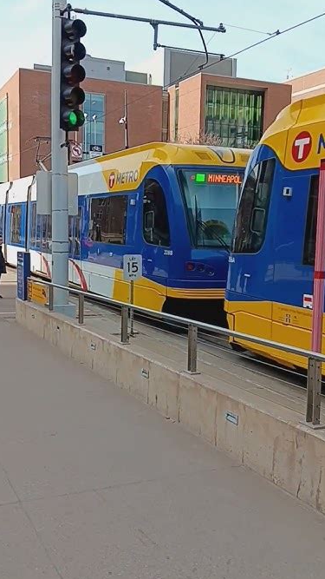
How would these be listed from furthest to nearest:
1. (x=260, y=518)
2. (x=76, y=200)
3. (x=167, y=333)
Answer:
(x=76, y=200) → (x=167, y=333) → (x=260, y=518)

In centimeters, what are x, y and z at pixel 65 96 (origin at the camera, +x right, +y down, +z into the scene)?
(-151, -299, 982)

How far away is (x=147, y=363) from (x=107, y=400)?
2.13 feet

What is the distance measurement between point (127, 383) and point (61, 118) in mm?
4755

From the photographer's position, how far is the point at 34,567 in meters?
3.51

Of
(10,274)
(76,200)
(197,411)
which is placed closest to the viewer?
(197,411)

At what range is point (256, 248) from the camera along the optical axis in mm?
7030

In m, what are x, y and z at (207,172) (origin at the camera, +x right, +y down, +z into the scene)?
(0.74, -1.92, 10.39)

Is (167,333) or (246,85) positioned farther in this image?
(246,85)

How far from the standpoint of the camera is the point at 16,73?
250 feet

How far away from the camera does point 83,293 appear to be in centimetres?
894

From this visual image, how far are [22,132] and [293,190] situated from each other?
7348 cm

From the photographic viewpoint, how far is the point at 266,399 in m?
5.20

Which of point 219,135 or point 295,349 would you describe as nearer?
point 295,349

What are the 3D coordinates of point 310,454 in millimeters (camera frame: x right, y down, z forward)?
(1005, 1116, 4282)

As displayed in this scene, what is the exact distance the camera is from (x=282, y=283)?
6562 mm

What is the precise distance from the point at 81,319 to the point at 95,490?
15.9ft

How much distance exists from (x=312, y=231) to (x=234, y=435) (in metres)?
2.21

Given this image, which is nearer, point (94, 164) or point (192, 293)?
point (192, 293)

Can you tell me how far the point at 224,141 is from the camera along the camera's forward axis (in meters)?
79.5

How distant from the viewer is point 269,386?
593 centimetres

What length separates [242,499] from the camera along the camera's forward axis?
4.47m

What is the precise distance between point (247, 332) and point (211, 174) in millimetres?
3990
